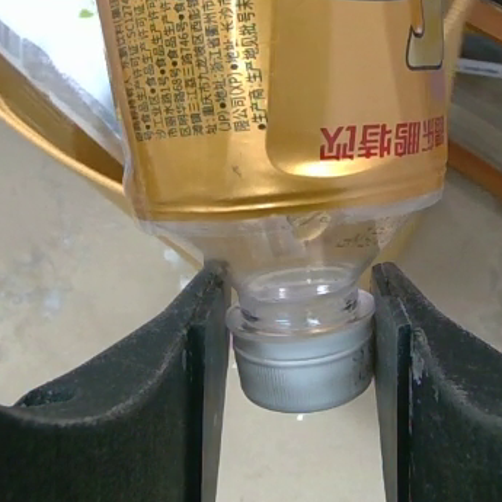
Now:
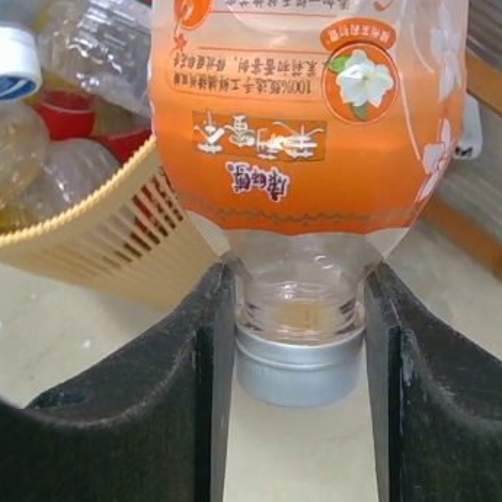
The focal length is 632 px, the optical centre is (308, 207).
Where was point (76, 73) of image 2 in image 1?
hidden
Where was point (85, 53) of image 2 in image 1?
hidden
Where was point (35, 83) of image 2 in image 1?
hidden
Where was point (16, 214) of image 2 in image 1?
hidden
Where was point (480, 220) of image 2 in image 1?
out of view
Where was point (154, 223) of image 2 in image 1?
hidden
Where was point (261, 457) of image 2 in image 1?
hidden
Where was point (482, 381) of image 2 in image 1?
on the gripper
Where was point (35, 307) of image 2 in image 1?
hidden
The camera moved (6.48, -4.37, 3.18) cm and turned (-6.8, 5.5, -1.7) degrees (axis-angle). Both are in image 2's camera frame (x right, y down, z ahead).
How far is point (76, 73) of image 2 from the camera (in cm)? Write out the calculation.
Match in image 1: hidden, so can't triangulate
Estimated depth ≈ 23.9 cm
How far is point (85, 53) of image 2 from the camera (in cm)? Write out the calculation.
Match in image 1: hidden, so can't triangulate
Estimated depth ≈ 23.5 cm
